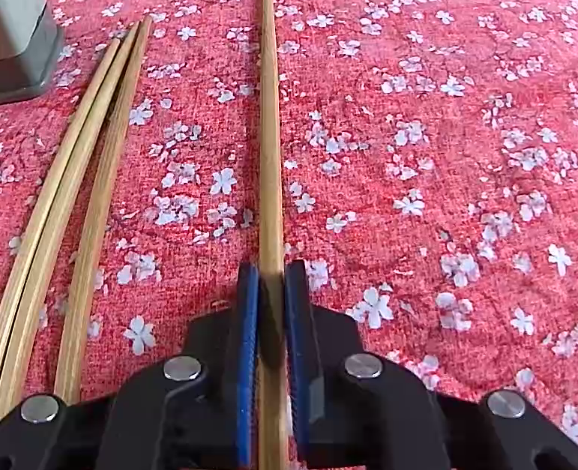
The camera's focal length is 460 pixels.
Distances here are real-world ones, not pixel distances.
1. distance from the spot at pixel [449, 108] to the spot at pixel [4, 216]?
17.7 cm
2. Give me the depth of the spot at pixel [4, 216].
14.6 cm
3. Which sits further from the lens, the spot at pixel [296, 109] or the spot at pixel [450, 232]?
the spot at pixel [296, 109]
